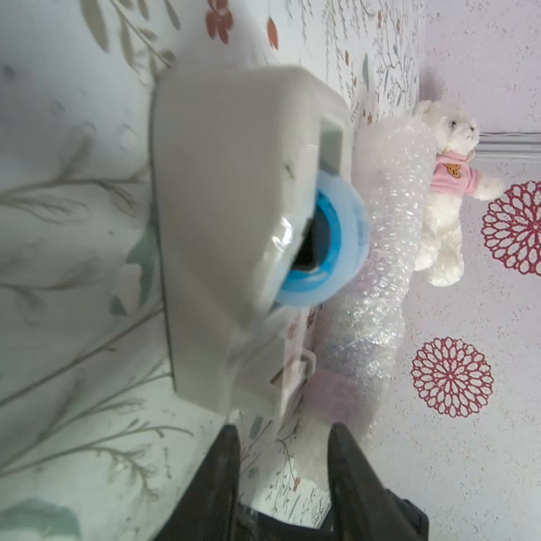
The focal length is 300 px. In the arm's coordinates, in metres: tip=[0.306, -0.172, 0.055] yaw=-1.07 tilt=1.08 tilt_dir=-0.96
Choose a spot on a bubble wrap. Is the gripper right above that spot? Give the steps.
Bubble wrap: at (359, 327)
Where the gripper would land: (203, 397)
Offset right in the image ≈ 0.146 m
Offset up in the image ≈ -0.047 m (as if seen from straight overhead; perspective puts the point's pixel above the landing spot)
Image right, in the arm's axes = (cos(yaw), sin(yaw)) = (cos(-1.07), sin(-1.07)) = (0.480, -0.877)
Image up, in the arm's axes = (-sin(yaw), cos(yaw)) = (0.877, 0.480)
Move = offset right × image right + offset up × image up = 0.146 × (0.480, -0.877) + (-0.047) × (0.877, 0.480) = (0.029, -0.151) m
Target = tip + move = (0.306, -0.172) + (0.029, -0.151) = (0.335, -0.323) m
Length of the move = √(0.029² + (-0.151)²) = 0.154 m
Lined up (within 0.02 m)? 0.154 ≥ 0.02, so no
